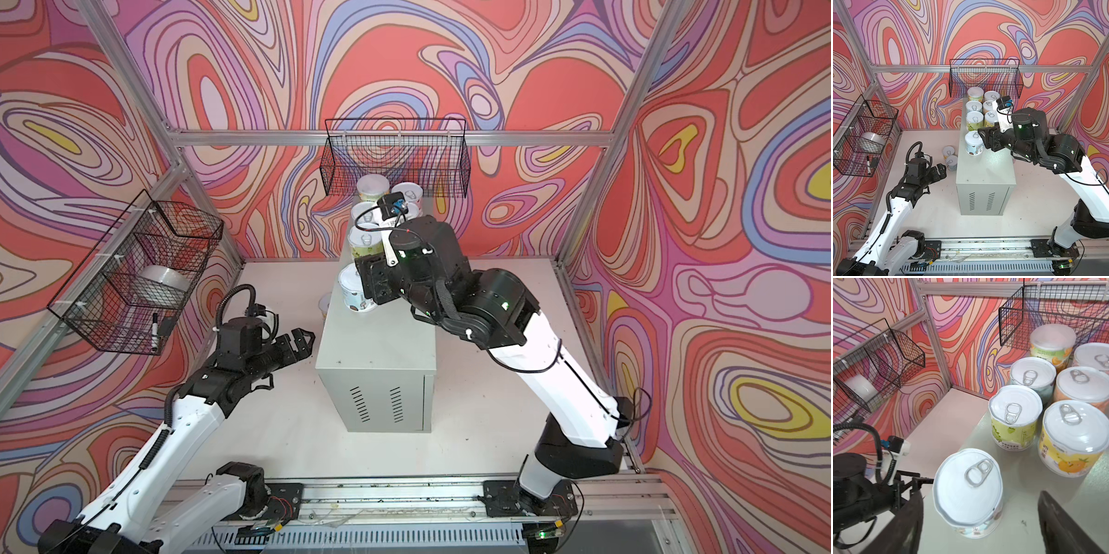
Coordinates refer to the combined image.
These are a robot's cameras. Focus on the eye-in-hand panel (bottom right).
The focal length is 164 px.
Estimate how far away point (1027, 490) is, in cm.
21.8
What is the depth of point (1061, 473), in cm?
22.0
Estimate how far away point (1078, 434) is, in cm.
19.4
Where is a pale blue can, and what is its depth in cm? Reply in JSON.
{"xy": [968, 489], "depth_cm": 17.2}
